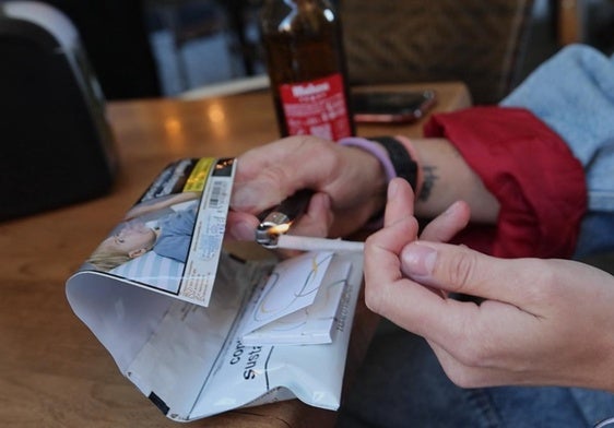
How much distance separates the camera from the white paper at (305,316)? [meters] Answer in JSON. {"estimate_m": 0.560}
How far does the lighter at (281,217) lie from the point of view of this shot? [meters] Answer in JSON. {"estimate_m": 0.604}
What's the distance to the black bracelet from the camera position? [meters] Answer in JSON. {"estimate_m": 0.706}
What is the distance between the red jacket sleeve at (519,180) and the surface at (35,323), measured point to point? [meters] Answer in JSON. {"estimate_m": 0.336}
I need the actual distance from the black bracelet at (399,158) to the lighter at (281,217), not the on-screen one. [meters] Answer in JSON. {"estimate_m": 0.137}
Please compare the surface at (580,359) and the red jacket sleeve and say which is nearer to the camera. Answer in JSON. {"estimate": "surface at (580,359)"}
Please determine whether the surface at (65,94) is closer to the camera than the surface at (578,295). Answer in JSON. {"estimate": false}
